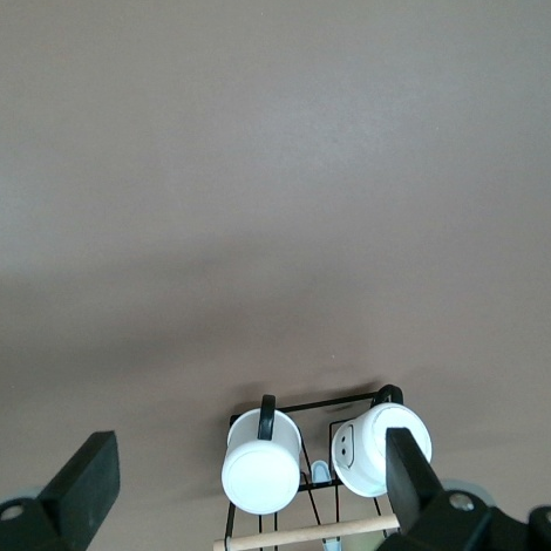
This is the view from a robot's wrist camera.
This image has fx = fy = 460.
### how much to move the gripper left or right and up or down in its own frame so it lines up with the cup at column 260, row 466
You'd move 1.1 cm to the left and 18.9 cm down.

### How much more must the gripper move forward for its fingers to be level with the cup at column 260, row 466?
30.8 cm or so.

